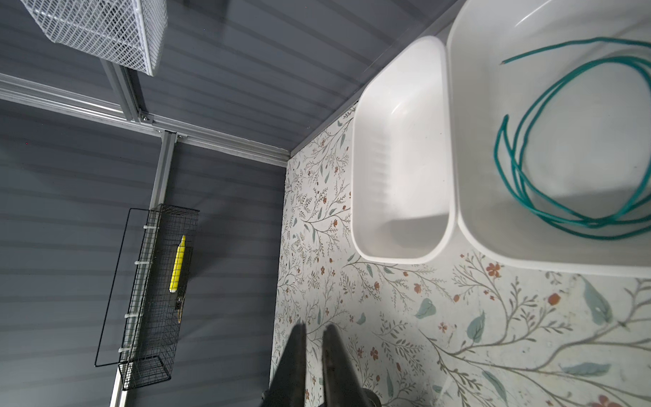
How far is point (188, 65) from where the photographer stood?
48.4 cm

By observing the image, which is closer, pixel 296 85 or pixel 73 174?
pixel 296 85

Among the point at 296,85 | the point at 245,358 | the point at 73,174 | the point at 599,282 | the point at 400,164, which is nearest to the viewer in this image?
the point at 599,282

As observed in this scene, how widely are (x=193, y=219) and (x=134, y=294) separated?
22.7 centimetres

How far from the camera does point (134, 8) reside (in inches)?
9.03

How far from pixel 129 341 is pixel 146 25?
2.224 ft

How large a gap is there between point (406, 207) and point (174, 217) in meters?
0.65

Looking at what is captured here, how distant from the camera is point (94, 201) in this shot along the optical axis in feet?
1.98

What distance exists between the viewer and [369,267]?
0.41 meters

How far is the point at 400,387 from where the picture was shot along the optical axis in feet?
1.06

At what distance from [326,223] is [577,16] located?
1.449 ft

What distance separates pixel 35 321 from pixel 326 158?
0.76m

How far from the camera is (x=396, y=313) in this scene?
0.35m

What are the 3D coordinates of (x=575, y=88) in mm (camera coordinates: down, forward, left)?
(-91, 211, -211)

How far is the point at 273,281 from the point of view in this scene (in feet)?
2.67

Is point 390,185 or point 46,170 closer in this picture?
point 390,185

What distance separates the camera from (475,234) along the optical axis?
0.21 meters

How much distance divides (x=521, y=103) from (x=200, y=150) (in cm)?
78.7

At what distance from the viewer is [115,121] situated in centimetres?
63.9

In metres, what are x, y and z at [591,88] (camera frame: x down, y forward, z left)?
(-0.088, 0.203, -0.215)

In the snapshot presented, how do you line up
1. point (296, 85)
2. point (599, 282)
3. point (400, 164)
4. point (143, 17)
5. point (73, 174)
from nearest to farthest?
point (599, 282)
point (143, 17)
point (400, 164)
point (296, 85)
point (73, 174)

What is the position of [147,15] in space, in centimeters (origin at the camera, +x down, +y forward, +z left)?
(-19.7, 25.7, 19.8)

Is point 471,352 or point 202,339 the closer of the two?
point 471,352
